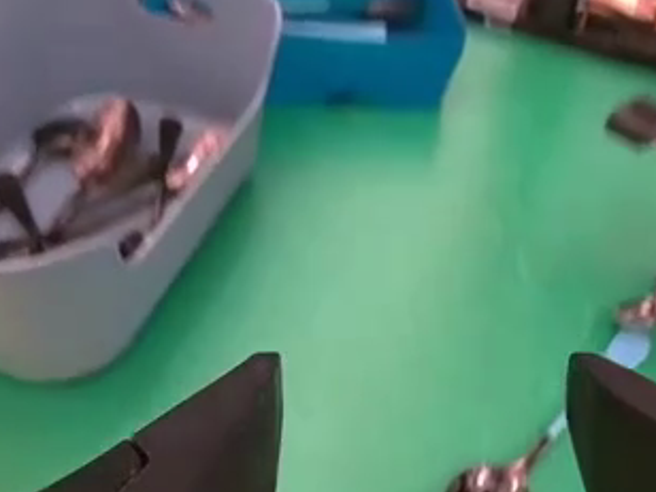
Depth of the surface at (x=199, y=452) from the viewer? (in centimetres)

around 7.2 cm

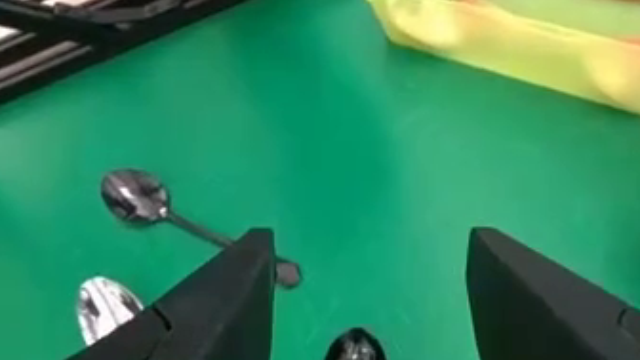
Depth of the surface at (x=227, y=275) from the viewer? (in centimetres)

around 8.3 cm

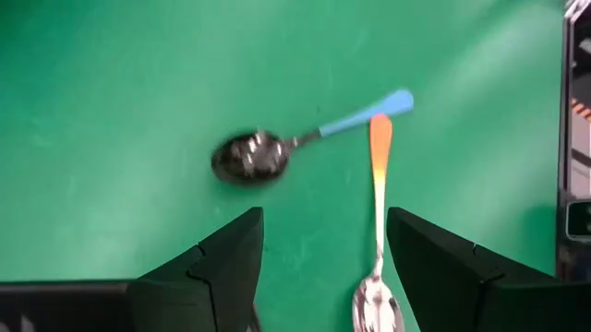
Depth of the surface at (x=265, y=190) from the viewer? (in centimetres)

around 21.6 cm

